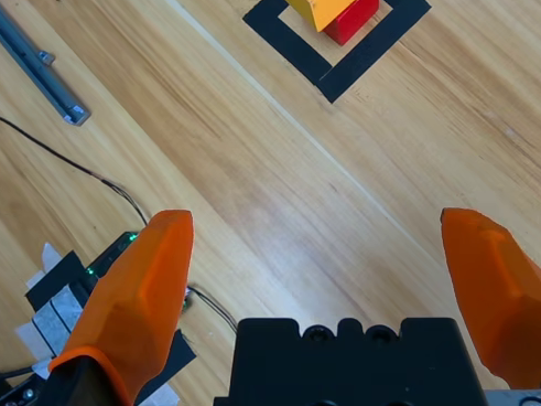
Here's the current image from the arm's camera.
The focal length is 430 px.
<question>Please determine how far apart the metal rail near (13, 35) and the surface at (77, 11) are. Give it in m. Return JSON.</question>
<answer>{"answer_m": 0.056}</answer>
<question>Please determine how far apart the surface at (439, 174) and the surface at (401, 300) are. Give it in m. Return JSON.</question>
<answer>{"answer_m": 0.093}</answer>
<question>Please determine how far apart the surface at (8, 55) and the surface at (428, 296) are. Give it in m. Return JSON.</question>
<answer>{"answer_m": 0.402}</answer>
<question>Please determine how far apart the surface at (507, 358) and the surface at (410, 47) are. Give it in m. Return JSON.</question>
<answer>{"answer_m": 0.260}</answer>
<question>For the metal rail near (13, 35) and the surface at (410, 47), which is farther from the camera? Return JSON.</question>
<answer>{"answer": "metal rail near (13, 35)"}</answer>
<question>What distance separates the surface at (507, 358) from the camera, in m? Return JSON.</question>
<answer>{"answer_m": 0.104}</answer>
